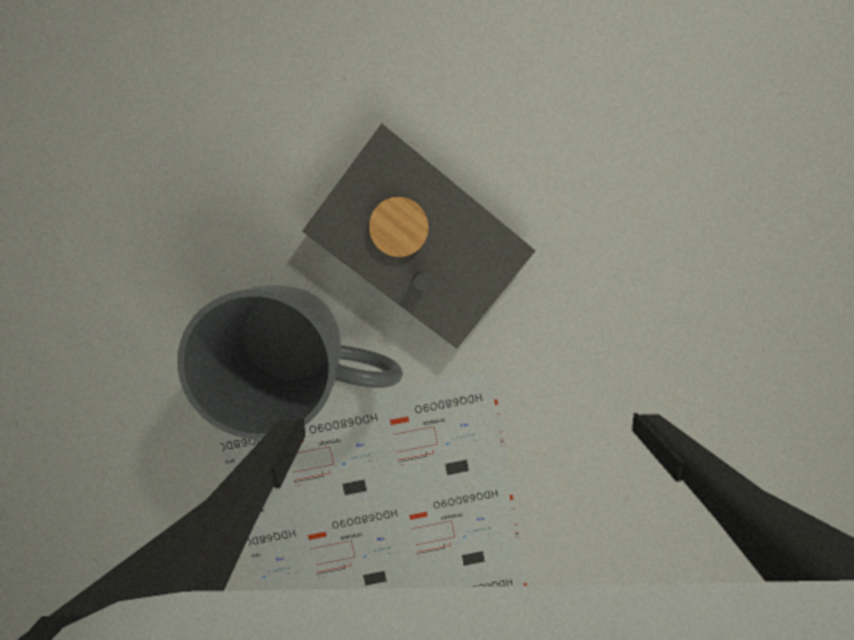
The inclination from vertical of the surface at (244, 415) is 2 deg.
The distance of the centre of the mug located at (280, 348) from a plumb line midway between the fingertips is 9.8 cm.
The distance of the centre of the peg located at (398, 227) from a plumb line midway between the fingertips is 5.5 cm.
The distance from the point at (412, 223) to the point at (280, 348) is 13.0 cm.
